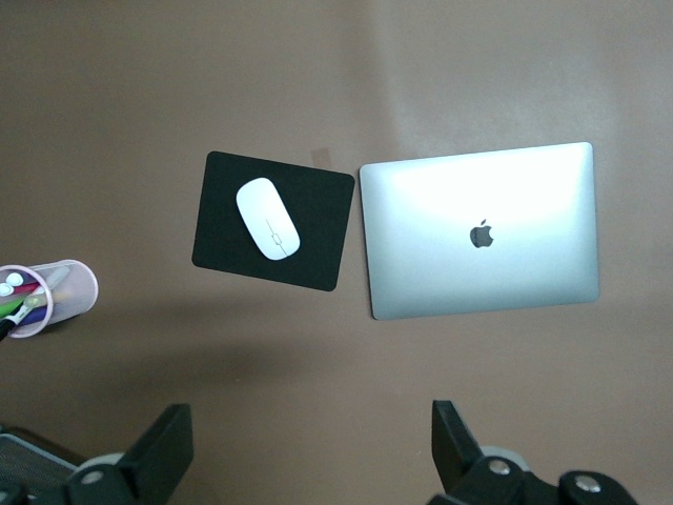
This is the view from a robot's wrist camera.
Query: If the image were flipped only top to bottom, which side of the laptop would the cup be on, left or right?
Result: left
Query: If the laptop were nudged slightly to the left from the camera's view, would the laptop and the cup end up closer together or further apart?
Result: closer together
